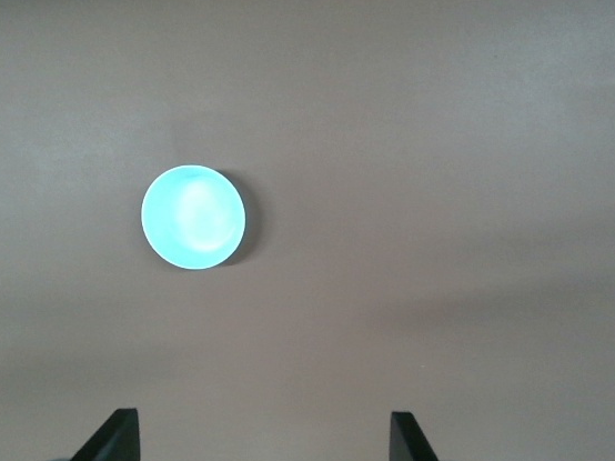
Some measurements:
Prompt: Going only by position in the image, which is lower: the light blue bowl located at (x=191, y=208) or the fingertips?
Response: The fingertips

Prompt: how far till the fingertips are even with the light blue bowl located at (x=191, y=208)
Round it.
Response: 38cm

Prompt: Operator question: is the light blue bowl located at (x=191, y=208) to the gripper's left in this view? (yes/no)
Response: Yes

